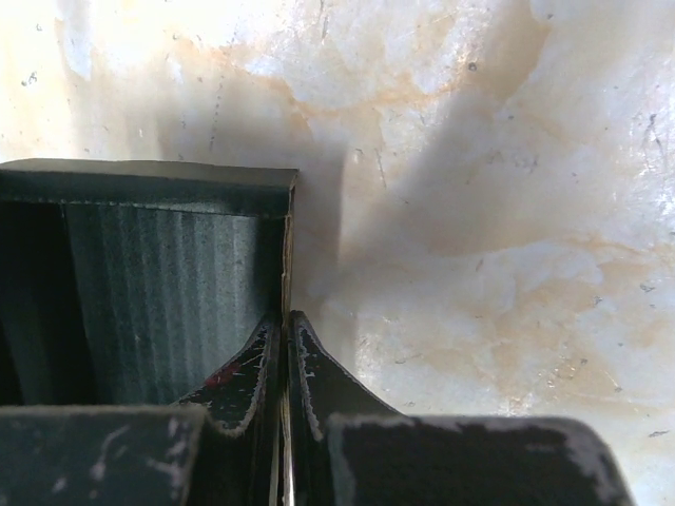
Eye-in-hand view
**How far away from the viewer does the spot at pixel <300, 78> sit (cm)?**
12.0 centimetres.

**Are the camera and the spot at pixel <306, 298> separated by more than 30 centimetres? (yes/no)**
No.

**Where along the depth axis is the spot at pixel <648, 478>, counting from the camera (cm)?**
12.9 centimetres.

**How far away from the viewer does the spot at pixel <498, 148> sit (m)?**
0.107 metres.

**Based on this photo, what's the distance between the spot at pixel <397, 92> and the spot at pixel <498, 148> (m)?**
0.027 metres.

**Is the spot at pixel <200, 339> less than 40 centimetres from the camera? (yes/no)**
Yes.

